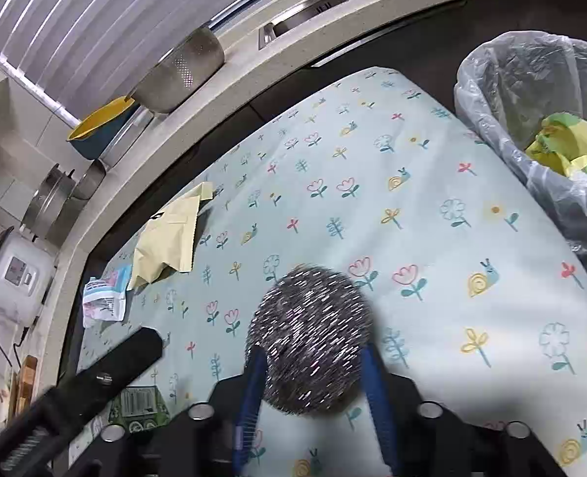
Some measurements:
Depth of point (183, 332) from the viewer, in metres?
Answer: 0.258
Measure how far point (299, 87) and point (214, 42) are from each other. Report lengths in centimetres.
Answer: 31.2
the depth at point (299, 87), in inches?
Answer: 16.9
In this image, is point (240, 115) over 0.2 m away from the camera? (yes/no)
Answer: Yes
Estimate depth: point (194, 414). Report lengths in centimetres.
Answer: 7.0
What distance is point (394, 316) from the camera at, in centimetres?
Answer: 15.1
